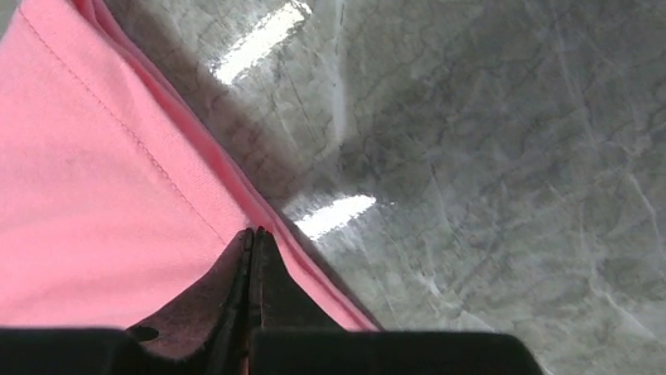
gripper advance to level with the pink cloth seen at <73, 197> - 0.036 m
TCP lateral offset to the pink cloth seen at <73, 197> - left 0.072 m
